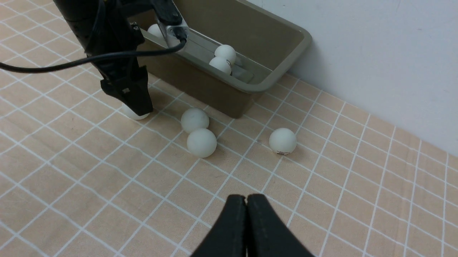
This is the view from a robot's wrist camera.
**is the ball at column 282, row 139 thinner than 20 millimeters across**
no

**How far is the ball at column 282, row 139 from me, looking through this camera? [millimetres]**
456 millimeters

